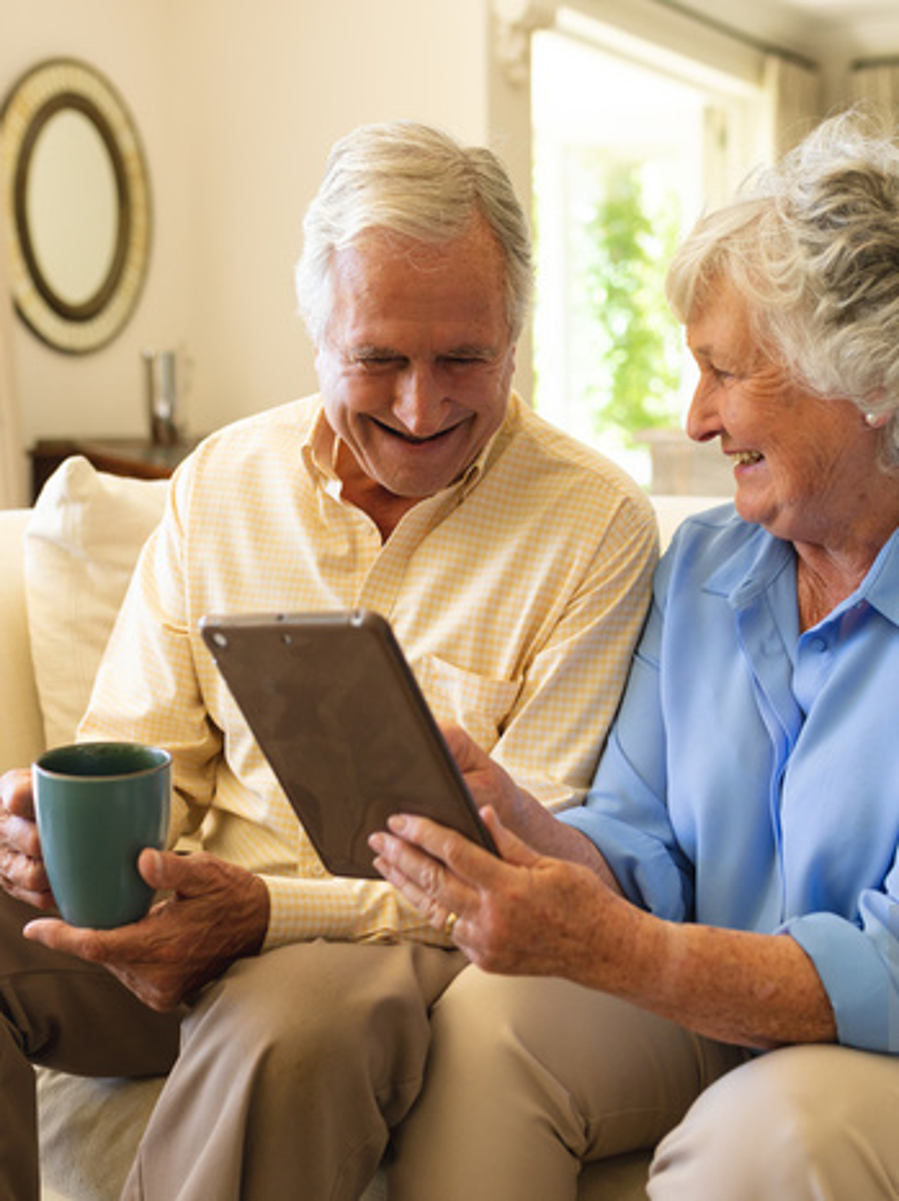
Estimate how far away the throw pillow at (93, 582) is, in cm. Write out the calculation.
Endpoints: (152, 481), (47, 748)
Real size ≈ 32.4 cm
Apparent size = √((152 − 47)² + (748 − 481)²) = 287 px
Focal length ≈ 1570 px
Distance from the camera = focal length × real size / apparent size = 1570 × 32.4 / 287 = 177.2 cm
